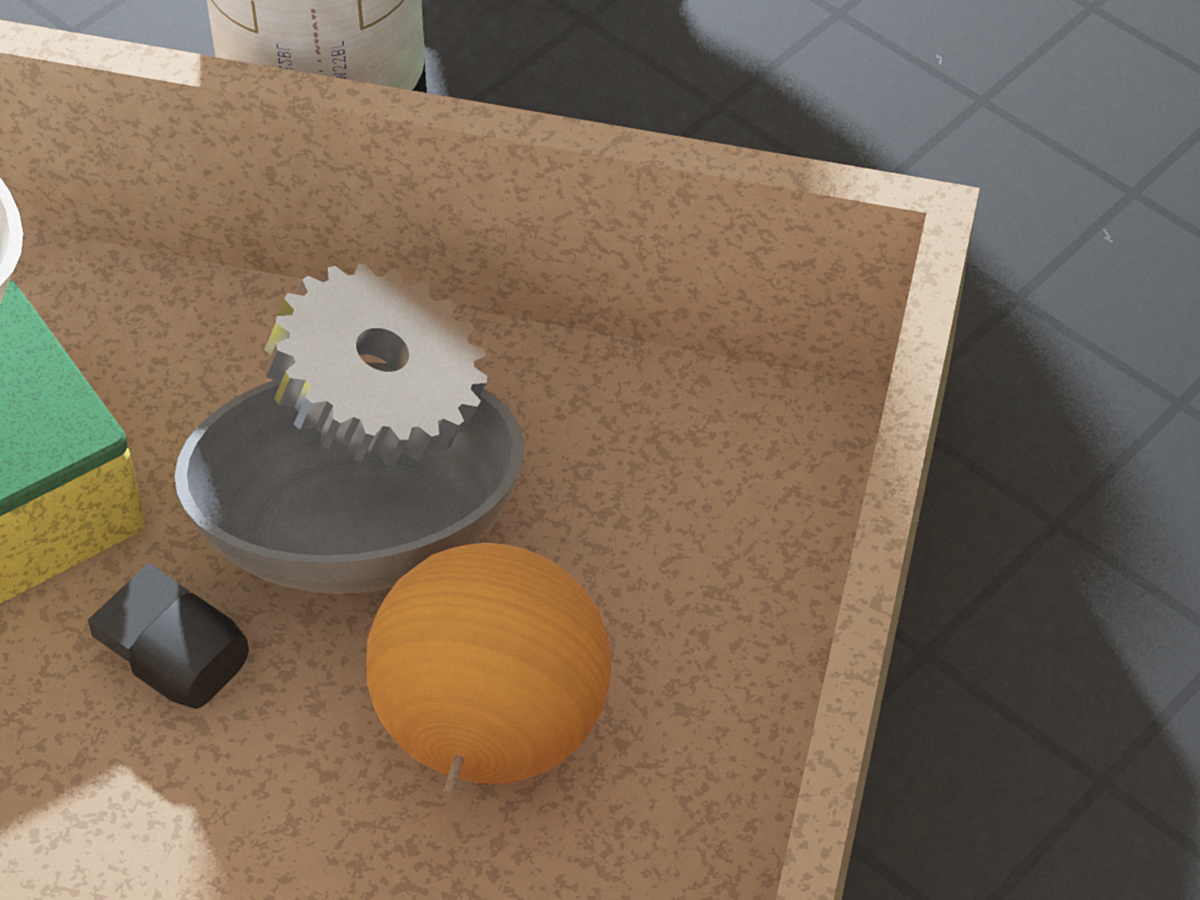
Query: How far off is the bowl at (340, 496) from whoever took this picture? Reply in plain English.
Result: Roughly 27.9 inches.
Query: Calculate the distance from the spot at (133, 336) to the bowl at (340, 496). Reply in plain English.
Result: It's about 3.4 inches.
Query: depth of the gear at (362, 393)
Reply in plain English.
Result: The camera is 26.8 inches from the gear at (362, 393).
Query: Depth of the plug at (171, 638) from the viewer? Reply in plain English.
Result: Looks like 26.2 inches.
Query: What distance is the spot at (846, 568) from the camera at? Reply in plain English.
Result: Somewhere near 27.6 inches.
Query: I want to know how far the spot at (133, 336) is from the camera. Reply in plain English.
Result: 29.5 inches.
